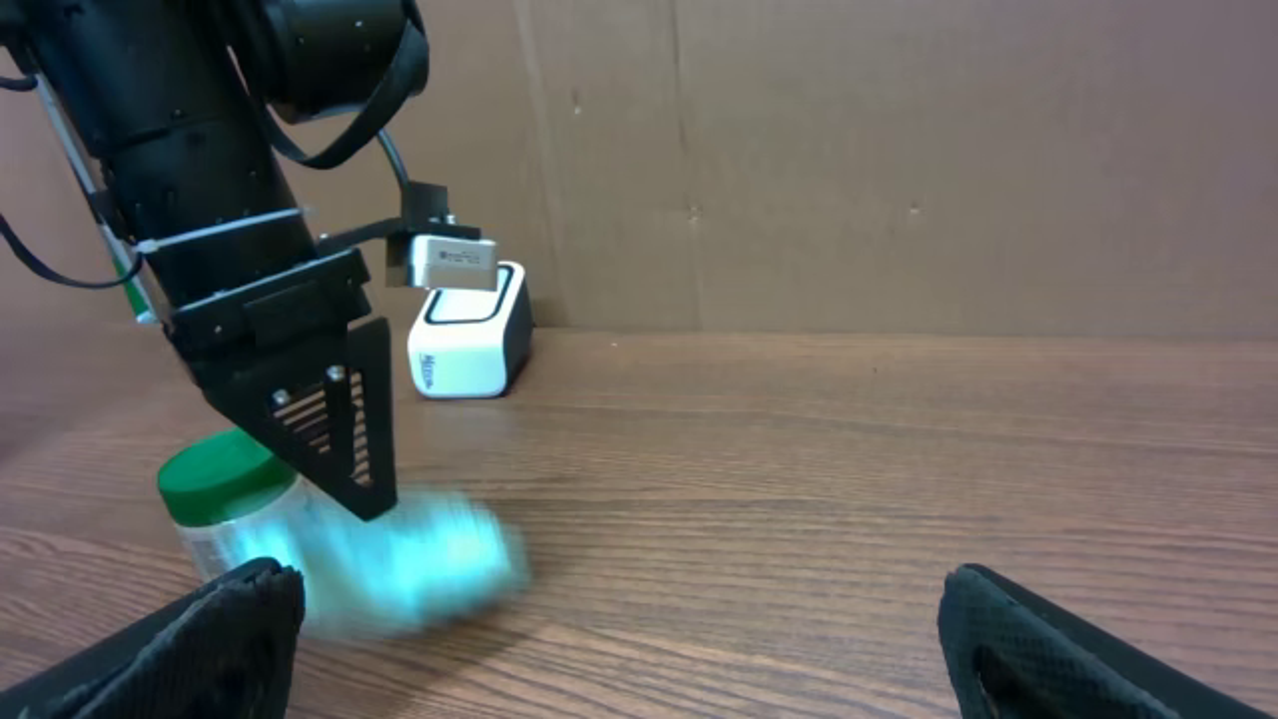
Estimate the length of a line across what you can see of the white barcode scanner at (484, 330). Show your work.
True size ≈ 11.3 cm
Edge pixels: (409, 335), (531, 327)
Size in pixels = √((531 - 409)² + (335 - 327)²) = 122 px
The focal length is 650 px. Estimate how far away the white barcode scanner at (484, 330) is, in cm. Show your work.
Distance = focal length · true size / size in pixels = 650 · 11.3 / 122 = 60.2 cm
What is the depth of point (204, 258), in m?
0.224
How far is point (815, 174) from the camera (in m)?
0.560
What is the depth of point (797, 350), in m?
0.587
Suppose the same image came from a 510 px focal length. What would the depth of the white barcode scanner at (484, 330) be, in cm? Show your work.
Distance = focal length · true size / size in pixels = 510 · 11.3 / 122 = 47.2 cm
